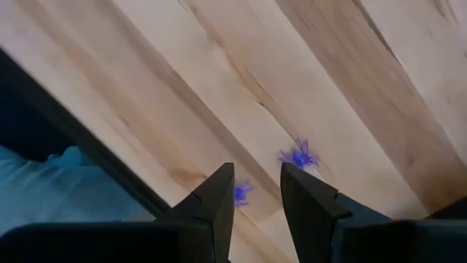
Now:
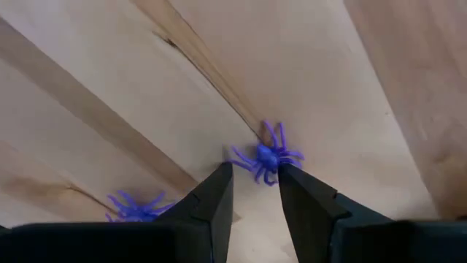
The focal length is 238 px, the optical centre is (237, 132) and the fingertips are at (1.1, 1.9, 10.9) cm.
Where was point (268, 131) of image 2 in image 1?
[300, 142]
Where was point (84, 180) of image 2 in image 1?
[210, 171]
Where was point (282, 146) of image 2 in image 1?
[306, 153]
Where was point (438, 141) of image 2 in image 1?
[405, 153]
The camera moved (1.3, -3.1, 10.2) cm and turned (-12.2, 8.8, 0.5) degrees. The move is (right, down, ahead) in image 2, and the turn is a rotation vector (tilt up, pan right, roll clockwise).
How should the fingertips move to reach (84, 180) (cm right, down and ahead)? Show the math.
Match in image 1: (210, 171)
Lens distortion: small
With the camera's turn undone = (210, 171) rotated by (12.2, -8.8, -0.5) degrees = (173, 121)
Parallax in x = 173 − 84 = 89 px
Pixels from centre = 173 − 237 = -64 px
Depth = (focal length × move right − pixels from centre × move ahead) / parallax = (238 × 1.3 − (-64) × 10.2) / 89 = (309.4 − (-652.8)) / 89 = 962.2 / 89 = 10.8 cm
Right of the camera = (x − centre x) × depth / focal length = (84 − 237) × 10.8 / 238 = -6.9 cm
Down from the camera = (y − centre y) × depth / focal length = (180 − 132) × 10.8 / 238 = 2.2 cm
Offset = (right, down, depth) − fingertips = (-6.9, 2.2, 10.8) − (1.1, 1.9, 10.9) = (-8.0, 0.3, -0.1) cm
Between the fingers? no
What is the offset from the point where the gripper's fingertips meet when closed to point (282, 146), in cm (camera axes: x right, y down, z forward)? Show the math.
Match in image 1: (306, 153)
Lens distortion: small
With the camera's turn undone = (306, 153) rotated by (12.2, -8.8, -0.5) degrees = (268, 102)
Parallax in y = 102 − 146 = -44 px
Pixels from centre = 102 − 132 = -30 px
Depth = (focal length × move down − pixels from centre × move ahead) / parallax = (238 × (-3.1) − (-30) × 10.2) / (-44) = (-737.8 − (-306)) / (-44) = -431.8 / (-44) = 9.8 cm
Right of the camera = (x − centre x) × depth / focal length = (282 − 237) × 9.8 / 238 = 1.9 cm
Down from the camera = (y − centre y) × depth / focal length = (146 − 132) × 9.8 / 238 = 0.6 cm
Offset = (right, down, depth) − fingertips = (1.9, 0.6, 9.8) − (1.1, 1.9, 10.9) = (0.8, -1.3, -1.1) cm
Between the fingers? maybe
